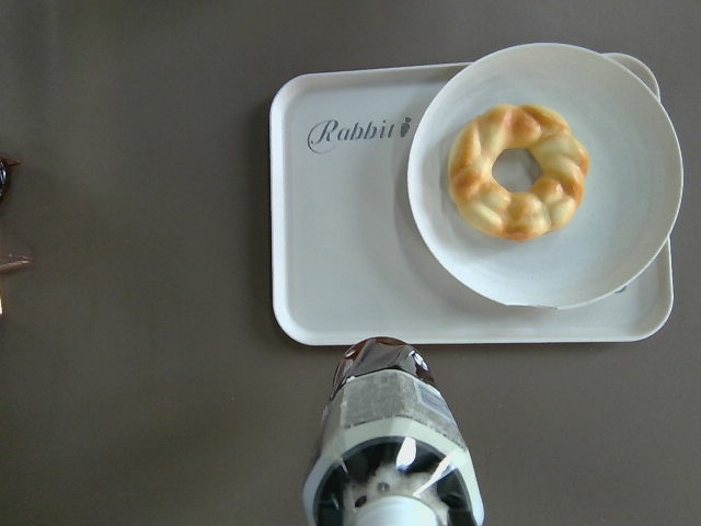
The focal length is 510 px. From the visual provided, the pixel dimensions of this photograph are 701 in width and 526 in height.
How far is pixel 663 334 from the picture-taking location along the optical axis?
1.272 feet

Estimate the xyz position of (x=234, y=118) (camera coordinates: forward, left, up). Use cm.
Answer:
(43.6, 10.1, 12.3)

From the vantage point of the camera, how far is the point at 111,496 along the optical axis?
1.413 feet

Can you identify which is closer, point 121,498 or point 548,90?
point 548,90

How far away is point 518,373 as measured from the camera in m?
0.398

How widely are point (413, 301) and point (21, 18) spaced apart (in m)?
0.442

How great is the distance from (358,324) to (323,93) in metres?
0.195

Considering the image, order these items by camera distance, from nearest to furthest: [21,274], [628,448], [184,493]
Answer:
1. [628,448]
2. [184,493]
3. [21,274]

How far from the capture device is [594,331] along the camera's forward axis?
0.392 metres

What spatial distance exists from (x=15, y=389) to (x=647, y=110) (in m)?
0.568

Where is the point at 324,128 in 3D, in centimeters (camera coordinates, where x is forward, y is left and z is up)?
(42.5, 2.3, 11.1)

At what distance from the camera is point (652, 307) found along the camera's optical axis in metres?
0.388

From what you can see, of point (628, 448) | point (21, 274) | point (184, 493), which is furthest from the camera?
point (21, 274)

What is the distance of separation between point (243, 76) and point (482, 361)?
31.2cm

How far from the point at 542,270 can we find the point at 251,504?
303 mm

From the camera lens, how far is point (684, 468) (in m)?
0.381

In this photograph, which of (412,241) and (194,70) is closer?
(412,241)

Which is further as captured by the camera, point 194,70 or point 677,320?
point 194,70

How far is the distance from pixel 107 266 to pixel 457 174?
307 mm

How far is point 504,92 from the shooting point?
400 mm

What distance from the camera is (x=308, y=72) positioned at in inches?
16.98

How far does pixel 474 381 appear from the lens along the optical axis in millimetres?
402

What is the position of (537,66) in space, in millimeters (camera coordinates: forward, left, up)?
(388, -142, 150)
